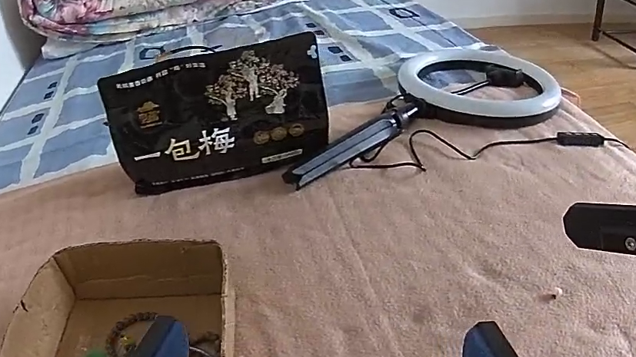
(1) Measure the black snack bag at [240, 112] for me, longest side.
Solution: 23.5 cm
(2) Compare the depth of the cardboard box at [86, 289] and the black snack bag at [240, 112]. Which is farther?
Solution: the black snack bag
